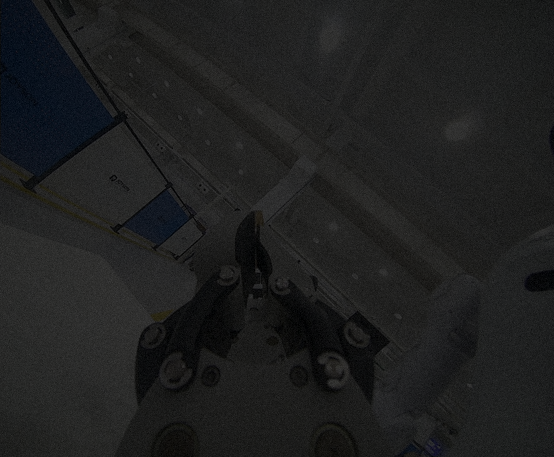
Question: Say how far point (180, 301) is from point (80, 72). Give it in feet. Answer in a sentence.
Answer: In the real scene, point (180, 301) and point (80, 72) are separated by 9.4 feet, point to point.

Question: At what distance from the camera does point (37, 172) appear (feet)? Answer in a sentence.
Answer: The distance between the lens and point (37, 172) is 5.8 feet.

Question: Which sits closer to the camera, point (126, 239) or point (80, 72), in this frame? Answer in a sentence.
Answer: Comparing how far point (126, 239) and point (80, 72) are from the camera, the nearer is point (80, 72).

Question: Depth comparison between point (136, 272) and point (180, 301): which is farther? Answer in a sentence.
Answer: Of point (136, 272) and point (180, 301), the more distant from the viewpoint is point (180, 301).

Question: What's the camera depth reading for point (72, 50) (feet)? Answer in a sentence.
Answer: The photo places point (72, 50) at a depth of 4.5 feet.

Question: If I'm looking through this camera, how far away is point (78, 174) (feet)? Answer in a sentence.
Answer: Along the camera's viewing axis, point (78, 174) is 6.9 feet out.

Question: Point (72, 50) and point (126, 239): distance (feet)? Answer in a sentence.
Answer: The estimated distance from point (126, 239) to point (72, 50) is 7.9 feet.

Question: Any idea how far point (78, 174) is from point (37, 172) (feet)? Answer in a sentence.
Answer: The distance from point (78, 174) to point (37, 172) is 1.2 feet.

